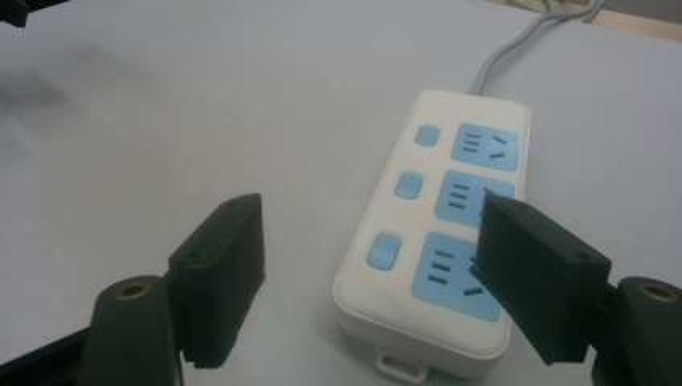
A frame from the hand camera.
Q1. Rotating the picture 90 degrees counterclockwise, which would sit farther left, the small blue button at pixel (386,243) or the white power strip?
A1. The small blue button

Q2. If the image were displayed upside down on a monitor, which of the white power strip or the small blue button at pixel (386,243) would a viewer see further down the screen?
A2. The small blue button

